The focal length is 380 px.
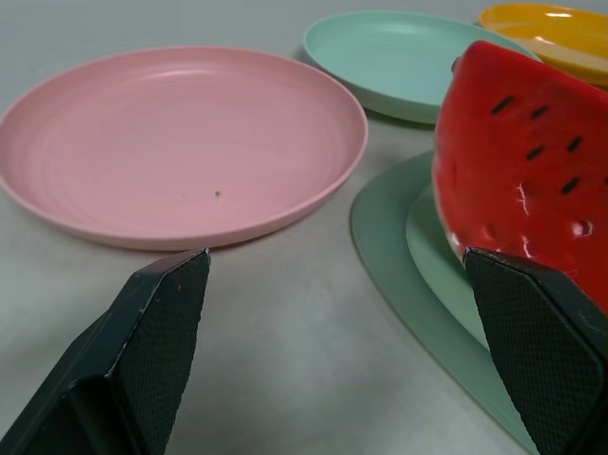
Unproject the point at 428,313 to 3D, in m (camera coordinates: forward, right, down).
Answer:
(0.148, 0.049, 0.034)

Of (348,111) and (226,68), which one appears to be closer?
(348,111)

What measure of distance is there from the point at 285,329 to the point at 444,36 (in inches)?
13.64

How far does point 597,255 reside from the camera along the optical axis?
0.114 metres

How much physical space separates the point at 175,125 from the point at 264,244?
11.3 cm

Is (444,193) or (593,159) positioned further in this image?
(444,193)

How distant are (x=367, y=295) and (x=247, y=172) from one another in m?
0.098

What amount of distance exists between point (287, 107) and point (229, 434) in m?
0.203

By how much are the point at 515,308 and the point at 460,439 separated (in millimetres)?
69

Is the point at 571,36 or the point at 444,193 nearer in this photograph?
the point at 444,193

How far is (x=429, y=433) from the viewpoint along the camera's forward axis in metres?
0.123

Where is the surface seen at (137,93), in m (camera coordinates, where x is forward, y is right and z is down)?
(0.260, -0.116, -0.094)

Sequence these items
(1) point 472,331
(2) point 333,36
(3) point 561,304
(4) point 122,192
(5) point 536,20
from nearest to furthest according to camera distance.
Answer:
(3) point 561,304 < (1) point 472,331 < (4) point 122,192 < (2) point 333,36 < (5) point 536,20

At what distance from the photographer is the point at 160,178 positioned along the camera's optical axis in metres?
0.202

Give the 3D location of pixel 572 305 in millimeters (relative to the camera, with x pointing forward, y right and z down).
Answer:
(66, 48, 14)

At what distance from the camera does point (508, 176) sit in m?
0.131

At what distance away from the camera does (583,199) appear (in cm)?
11.5

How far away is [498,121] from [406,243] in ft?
0.212

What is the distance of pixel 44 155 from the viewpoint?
0.206 metres

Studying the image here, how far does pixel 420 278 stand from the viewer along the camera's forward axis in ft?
0.523

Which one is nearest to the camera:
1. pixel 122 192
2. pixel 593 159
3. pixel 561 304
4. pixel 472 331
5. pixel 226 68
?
pixel 561 304

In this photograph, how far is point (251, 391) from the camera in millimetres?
129

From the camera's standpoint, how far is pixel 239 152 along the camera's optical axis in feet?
0.732
